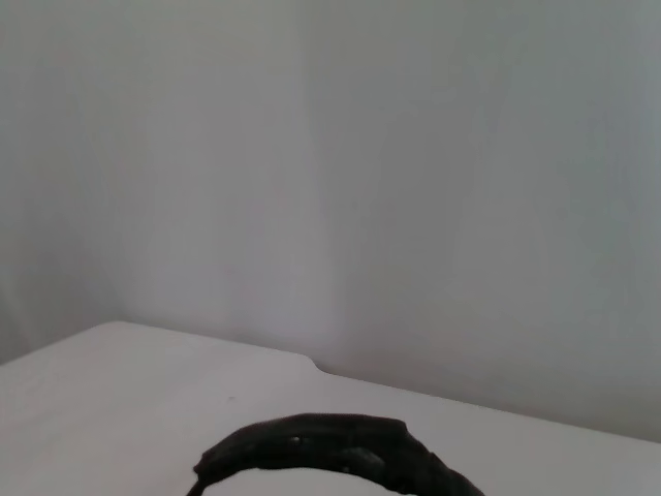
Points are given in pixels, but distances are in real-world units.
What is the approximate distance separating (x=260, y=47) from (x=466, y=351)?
0.330 metres

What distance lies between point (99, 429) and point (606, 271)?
1.437ft

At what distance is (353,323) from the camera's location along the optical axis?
60.6 centimetres

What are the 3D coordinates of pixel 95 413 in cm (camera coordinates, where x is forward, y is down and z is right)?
(59.1, 15.4, -22.7)

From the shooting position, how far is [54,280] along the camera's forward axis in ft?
3.249

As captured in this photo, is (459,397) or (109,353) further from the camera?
(109,353)

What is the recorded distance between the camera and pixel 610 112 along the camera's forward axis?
1.321 ft

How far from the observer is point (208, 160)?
67.4 cm

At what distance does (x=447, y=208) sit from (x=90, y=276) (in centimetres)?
61.6

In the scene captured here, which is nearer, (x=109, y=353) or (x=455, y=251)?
(x=455, y=251)

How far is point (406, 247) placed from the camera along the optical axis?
540mm

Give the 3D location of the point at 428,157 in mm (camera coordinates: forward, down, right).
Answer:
(499, -74, 72)

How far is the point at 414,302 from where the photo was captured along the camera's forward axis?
21.71 inches

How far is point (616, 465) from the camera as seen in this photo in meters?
0.400

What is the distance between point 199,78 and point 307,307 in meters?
0.259

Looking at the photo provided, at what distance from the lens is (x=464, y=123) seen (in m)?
0.471

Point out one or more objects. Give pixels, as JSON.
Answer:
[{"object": "handle", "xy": [331, 454]}]

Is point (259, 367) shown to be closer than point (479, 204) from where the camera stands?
No
